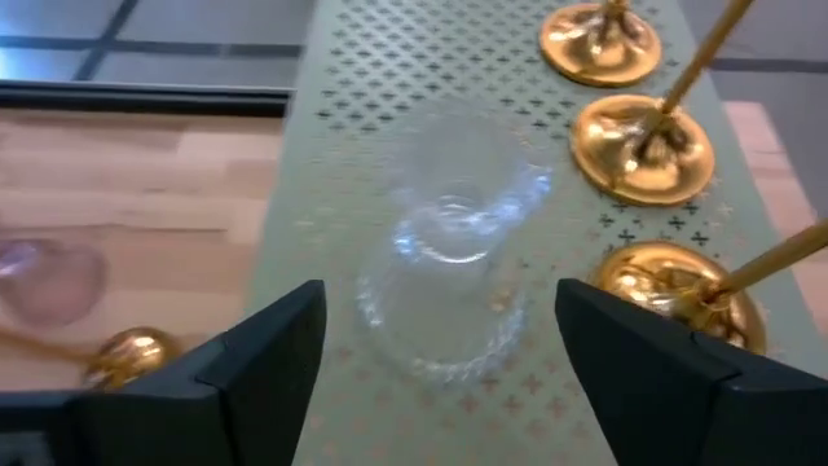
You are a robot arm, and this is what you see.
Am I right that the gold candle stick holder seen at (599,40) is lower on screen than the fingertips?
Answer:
No.
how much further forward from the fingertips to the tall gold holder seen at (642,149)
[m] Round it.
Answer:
0.10 m from the fingertips.
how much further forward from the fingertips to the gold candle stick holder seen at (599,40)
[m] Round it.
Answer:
0.16 m from the fingertips.
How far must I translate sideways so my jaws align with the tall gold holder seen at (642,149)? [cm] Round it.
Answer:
Maybe 10 cm to the right.
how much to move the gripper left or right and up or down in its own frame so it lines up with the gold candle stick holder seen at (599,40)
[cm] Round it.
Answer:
The gripper should go 9 cm to the right and 7 cm up.
